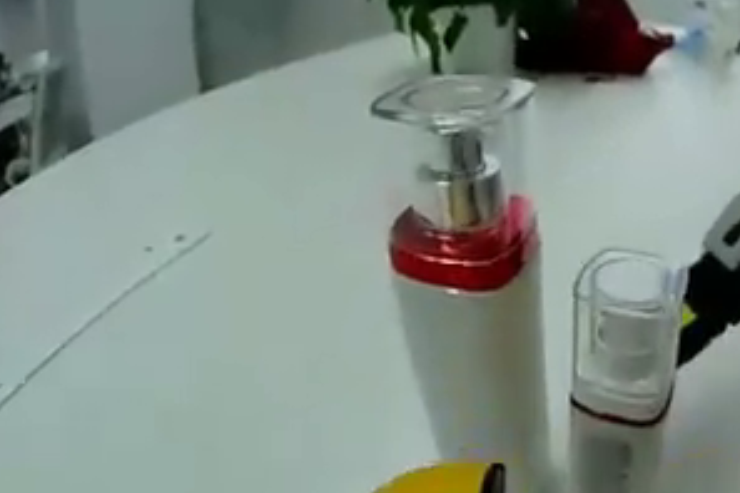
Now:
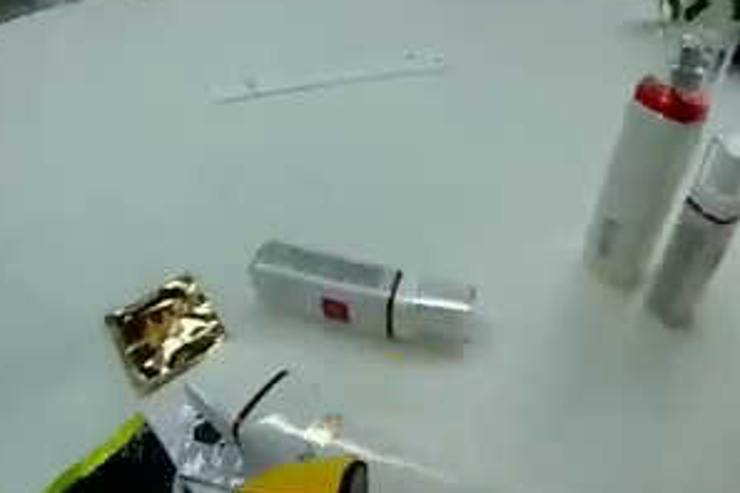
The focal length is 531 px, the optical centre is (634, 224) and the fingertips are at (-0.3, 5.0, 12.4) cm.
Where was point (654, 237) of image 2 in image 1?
[539, 442]
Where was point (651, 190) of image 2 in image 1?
[499, 385]
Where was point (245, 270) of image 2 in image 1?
out of view
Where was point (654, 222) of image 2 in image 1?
[528, 429]
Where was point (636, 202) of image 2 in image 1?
[487, 410]
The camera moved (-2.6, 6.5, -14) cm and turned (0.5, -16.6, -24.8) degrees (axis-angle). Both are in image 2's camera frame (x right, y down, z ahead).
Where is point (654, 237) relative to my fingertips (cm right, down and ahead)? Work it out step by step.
In image 1: (539, 442)
Lens distortion: large, but it mostly cancels out here
With the camera's turn undone = (539, 442) rotated by (-0.5, 16.6, 24.8) degrees = (608, 414)
Shift in y = 414 - 237 = 177 px
Pixels from centre = 414 - 224 = 190 px
Depth = (focal length * move down - pixels from centre * move ahead) / shift = (531 * 6.5 - 190 * (-14)) / 177 = (3451.5 - (-2660)) / 177 = 6111.5 / 177 = 34.5 cm
Right of the camera = (x - centre x) * depth / focal length = (654 - 634) * 34.5 / 531 = 1.3 cm
Down from the camera = (y - centre y) * depth / focal length = (237 - 224) * 34.5 / 531 = 0.8 cm
Offset = (right, down, depth) - fingertips = (1.3, 0.8, 34.5) - (-0.3, 5.0, 12.4) = (1.6, -4.2, 22.1) cm
Would the fingertips close on that exact spot? no
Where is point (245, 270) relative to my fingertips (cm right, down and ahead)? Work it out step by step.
In image 1: out of view, so can't triangulate
Estimated depth ~ 24.5 cm
Right of the camera ~ -22.5 cm
Down from the camera ~ 2.6 cm
Offset = (right, down, depth) - fingertips = (-22.5, 2.6, 24.5) - (-0.3, 5.0, 12.4) = (-22.2, -2.4, 12.1) cm
Would the fingertips close on that exact spot? no
